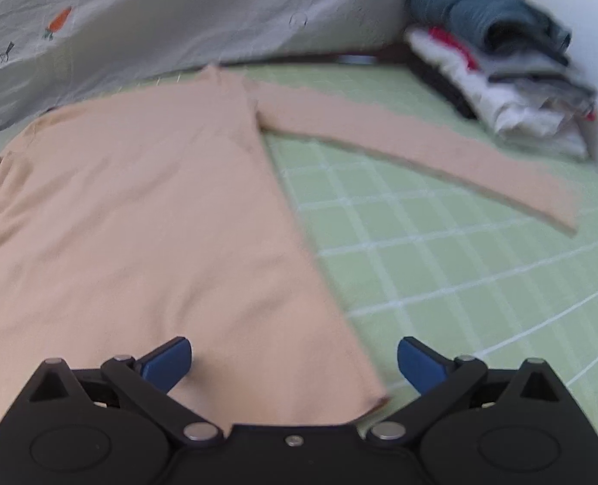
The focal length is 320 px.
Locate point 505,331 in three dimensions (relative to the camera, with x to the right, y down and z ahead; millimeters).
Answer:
(131, 55, 167)

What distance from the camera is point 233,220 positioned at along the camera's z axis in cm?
22.7

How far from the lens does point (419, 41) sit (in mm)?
462

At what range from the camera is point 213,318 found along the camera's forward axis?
0.17 metres

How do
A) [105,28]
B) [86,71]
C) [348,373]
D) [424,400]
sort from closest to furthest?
[424,400]
[348,373]
[105,28]
[86,71]

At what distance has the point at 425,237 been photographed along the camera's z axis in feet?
0.72

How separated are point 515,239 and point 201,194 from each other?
0.852 ft

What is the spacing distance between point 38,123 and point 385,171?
0.58 metres

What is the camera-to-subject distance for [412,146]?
312 mm

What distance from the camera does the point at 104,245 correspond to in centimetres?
20.0

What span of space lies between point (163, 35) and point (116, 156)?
32.4 cm

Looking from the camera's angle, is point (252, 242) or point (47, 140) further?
point (47, 140)

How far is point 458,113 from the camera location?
390mm

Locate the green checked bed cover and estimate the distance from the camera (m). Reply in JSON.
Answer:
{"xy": [441, 272], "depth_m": 0.199}

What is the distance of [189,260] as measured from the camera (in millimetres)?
196

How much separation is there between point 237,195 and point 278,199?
3.3 centimetres

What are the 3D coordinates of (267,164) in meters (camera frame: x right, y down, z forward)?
(-0.028, -0.069, 0.275)
